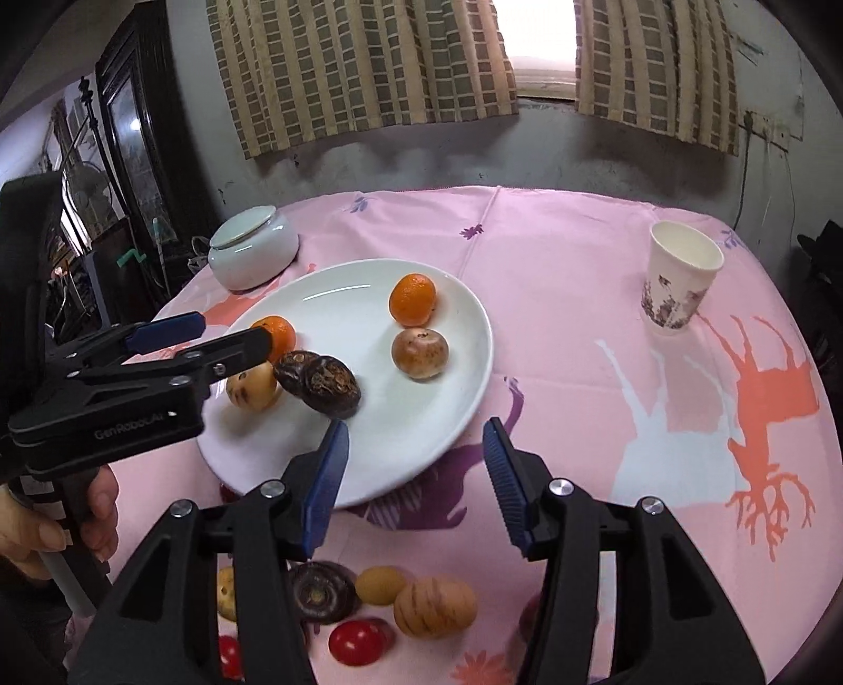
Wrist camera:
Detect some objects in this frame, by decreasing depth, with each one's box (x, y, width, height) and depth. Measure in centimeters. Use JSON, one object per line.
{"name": "white ceramic jar", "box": [208, 206, 91, 86], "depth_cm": 36.8}
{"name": "dark dried mushroom", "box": [273, 350, 46, 47], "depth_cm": 23.4}
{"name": "brown round mushroom", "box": [391, 328, 58, 52], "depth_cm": 22.4}
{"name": "dark dried mushroom", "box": [301, 356, 60, 63], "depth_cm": 22.1}
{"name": "white plate", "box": [198, 259, 295, 248], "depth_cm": 21.9}
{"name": "white paper cup", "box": [641, 221, 83, 114], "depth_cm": 17.0}
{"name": "dark dried mushroom", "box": [290, 562, 68, 63], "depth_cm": 13.3}

